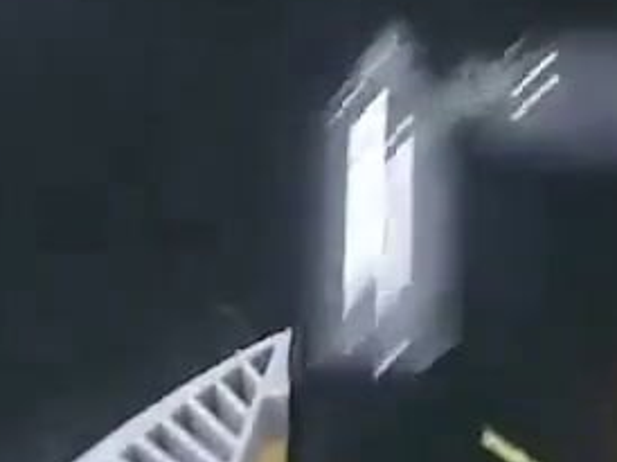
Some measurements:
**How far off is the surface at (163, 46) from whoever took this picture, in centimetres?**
I'd estimate 38.7 cm.

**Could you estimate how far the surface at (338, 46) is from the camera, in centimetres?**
That's 38.4 cm.

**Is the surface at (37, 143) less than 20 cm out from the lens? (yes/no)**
no

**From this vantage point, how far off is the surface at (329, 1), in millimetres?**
Looks like 392 mm.

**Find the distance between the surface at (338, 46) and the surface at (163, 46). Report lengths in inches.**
Around 2.6 in.

